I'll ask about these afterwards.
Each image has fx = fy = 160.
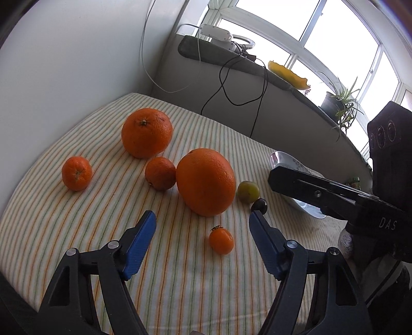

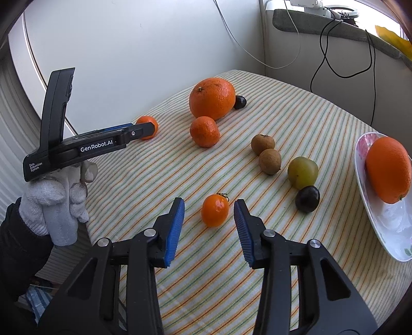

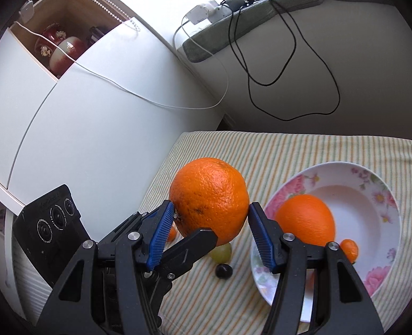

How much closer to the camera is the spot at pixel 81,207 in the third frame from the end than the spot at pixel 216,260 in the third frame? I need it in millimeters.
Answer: 70 mm
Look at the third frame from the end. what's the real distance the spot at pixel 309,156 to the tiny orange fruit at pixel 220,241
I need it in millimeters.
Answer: 703 mm
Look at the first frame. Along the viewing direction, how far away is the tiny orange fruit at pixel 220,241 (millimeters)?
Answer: 144 mm
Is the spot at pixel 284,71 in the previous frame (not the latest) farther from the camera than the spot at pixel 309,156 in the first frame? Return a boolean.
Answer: false
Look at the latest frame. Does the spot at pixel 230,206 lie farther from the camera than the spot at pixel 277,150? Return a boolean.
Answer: false
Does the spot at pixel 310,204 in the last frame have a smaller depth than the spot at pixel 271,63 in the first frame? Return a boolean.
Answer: true
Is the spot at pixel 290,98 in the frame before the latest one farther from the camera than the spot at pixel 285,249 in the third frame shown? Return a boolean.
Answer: true
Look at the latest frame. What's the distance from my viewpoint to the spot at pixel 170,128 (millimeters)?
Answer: 473 mm
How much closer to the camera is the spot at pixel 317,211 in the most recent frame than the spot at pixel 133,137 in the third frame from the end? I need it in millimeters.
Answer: 66 mm
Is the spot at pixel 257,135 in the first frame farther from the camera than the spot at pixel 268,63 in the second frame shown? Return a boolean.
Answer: true
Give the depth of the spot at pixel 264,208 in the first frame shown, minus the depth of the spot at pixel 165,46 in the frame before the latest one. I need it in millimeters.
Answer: -53 mm
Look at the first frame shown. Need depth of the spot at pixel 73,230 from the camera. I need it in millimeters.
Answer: 103 mm
